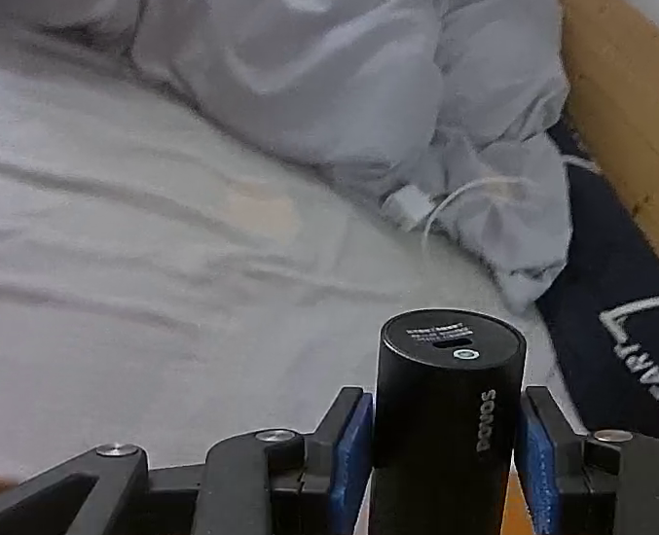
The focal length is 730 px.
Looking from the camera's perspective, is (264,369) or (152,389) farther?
(264,369)

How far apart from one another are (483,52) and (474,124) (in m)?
0.136

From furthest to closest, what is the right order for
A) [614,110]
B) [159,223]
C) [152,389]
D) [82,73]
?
[614,110] → [82,73] → [159,223] → [152,389]

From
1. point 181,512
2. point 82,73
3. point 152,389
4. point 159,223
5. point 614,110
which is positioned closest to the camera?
point 181,512

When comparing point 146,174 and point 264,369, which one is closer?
point 264,369

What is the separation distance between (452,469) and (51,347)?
47.5 centimetres

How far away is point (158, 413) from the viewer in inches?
21.65

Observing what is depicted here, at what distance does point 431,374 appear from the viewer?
0.125m

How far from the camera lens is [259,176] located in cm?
87.4

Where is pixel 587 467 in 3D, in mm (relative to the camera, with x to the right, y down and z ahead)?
(37, 30, 99)

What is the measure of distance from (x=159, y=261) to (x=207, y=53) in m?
0.342

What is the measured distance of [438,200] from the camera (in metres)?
1.029

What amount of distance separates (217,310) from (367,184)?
357 mm

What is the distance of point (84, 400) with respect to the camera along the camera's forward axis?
0.522 meters

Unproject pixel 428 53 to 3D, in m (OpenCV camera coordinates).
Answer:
(0.134, -0.300, 0.981)

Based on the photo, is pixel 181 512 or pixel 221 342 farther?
pixel 221 342

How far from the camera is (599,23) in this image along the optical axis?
137.4 cm

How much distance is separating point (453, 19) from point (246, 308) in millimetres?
667

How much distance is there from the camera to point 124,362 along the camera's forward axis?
0.570m

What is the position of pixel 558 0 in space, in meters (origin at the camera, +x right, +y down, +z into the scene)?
(0.493, -0.592, 1.477)

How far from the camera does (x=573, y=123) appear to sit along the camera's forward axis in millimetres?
1379

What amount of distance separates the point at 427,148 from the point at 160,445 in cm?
62.3

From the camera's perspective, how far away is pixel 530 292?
0.965 meters
